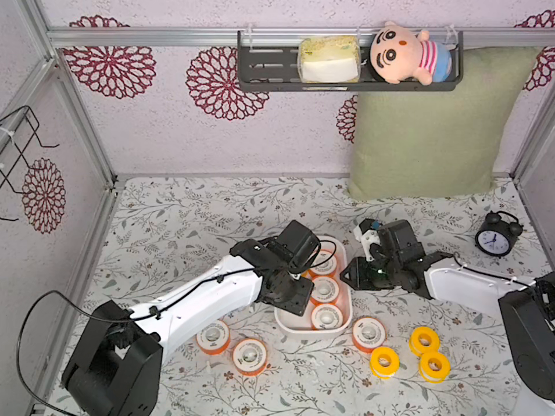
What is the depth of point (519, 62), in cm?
96.4
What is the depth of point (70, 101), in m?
1.05
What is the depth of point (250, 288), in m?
0.59
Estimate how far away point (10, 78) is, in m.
0.86
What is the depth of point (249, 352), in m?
0.90
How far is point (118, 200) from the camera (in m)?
1.21
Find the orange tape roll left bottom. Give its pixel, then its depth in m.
(249, 357), 0.900 m
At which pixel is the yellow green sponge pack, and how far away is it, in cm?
(322, 59), 92.3 cm
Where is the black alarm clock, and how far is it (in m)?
(501, 228), 1.027 m
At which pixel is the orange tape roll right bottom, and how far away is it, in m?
(368, 333), 0.933 m
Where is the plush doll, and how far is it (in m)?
(398, 54), 0.859 m
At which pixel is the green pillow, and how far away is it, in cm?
(407, 143), 103.2 cm
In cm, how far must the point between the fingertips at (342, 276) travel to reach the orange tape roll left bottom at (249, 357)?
26.5
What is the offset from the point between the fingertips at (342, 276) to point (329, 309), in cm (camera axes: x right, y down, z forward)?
-3.1, 7.0, -1.8
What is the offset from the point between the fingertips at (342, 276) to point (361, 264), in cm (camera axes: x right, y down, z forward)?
2.8, -3.6, -9.6
